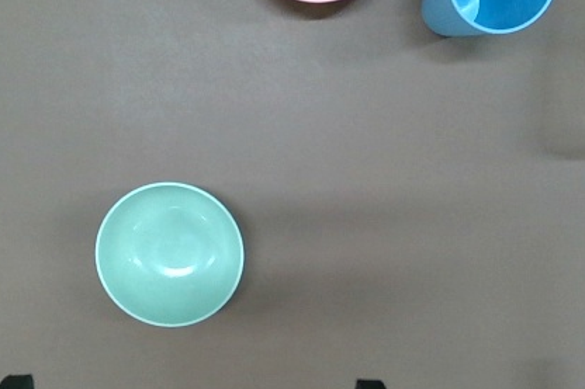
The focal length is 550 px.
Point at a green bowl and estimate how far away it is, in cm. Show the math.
Location: (168, 246)
Opposite edges: (96, 254), (243, 254)
Apparent span = 243 − 96 = 147 px
Real span ≈ 13.6 cm
Depth = focal length × real span / apparent span = 550 × 13.6 / 147 = 50.9 cm
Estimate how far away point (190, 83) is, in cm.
52.5
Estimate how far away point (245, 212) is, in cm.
54.3
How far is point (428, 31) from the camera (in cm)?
51.5
